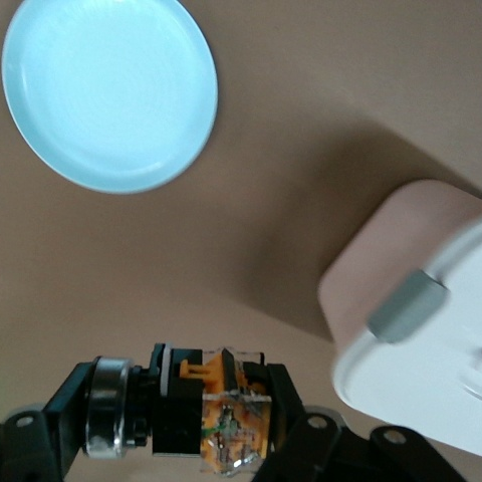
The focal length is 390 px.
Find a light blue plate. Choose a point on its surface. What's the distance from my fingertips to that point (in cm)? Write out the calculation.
Where the fingertips would meet: pixel (180, 392), depth ≈ 16.4 cm
Light blue plate: pixel (111, 79), depth ≈ 34.8 cm
Forward = object depth - fingertip depth = 34.8 - 16.4 = 18.4 cm
Right of the fingertips ≈ -7.3 cm
Down from the fingertips ≈ -21.1 cm
Distance = √(forward² + right² + down²) = √(18.4² + (-7.3)² + (-21.1)²) = 28.9 cm
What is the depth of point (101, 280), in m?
0.464
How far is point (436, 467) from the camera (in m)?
0.091
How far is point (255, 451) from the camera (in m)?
0.131
